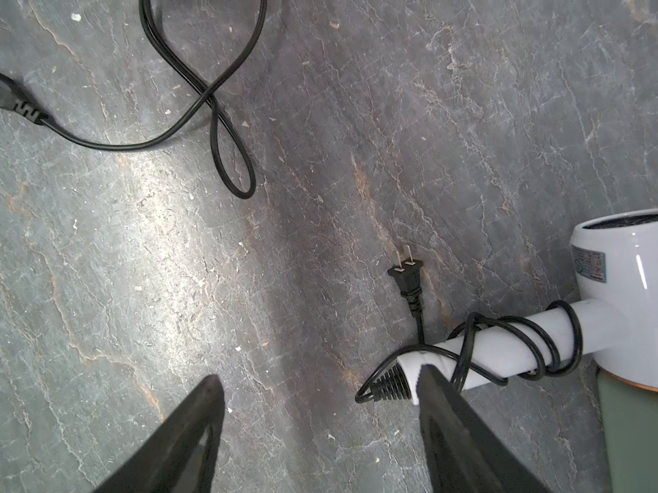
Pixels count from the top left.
1. Would moving the gripper 10 centimeters in its pointing direction leave it still before the plug near (1, 93)?
yes
2. In the gripper frame, how far must I translate up or down so I'm aligned with the plug near (1, 93), in cm?
8.6 centimeters up
3. Relative to my fingertips, how far to the side is the plug near (1, 93), in cm?
25.6 centimeters left
